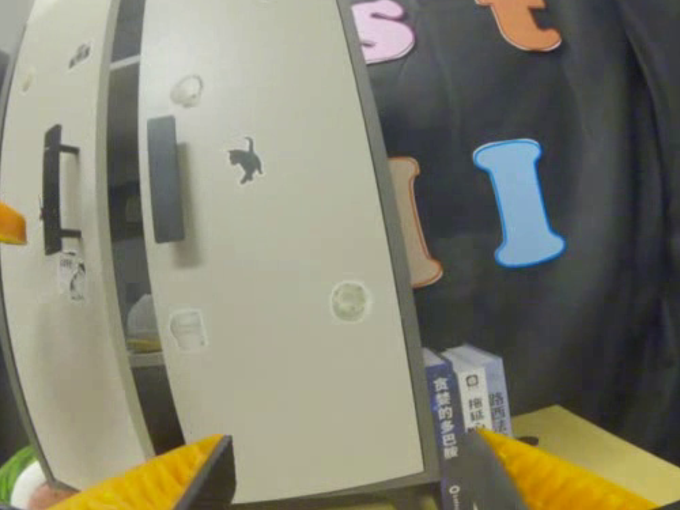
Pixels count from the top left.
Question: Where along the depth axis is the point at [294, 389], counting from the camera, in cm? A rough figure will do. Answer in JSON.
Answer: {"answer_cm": 42}

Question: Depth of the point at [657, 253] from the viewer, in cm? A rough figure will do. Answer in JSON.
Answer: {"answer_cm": 85}

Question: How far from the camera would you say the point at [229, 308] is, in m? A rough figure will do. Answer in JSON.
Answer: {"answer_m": 0.42}

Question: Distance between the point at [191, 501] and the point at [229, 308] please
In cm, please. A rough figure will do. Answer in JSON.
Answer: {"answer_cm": 34}

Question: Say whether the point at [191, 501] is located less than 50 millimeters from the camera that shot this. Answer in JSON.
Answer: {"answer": false}

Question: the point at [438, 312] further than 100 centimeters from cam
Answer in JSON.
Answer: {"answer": false}

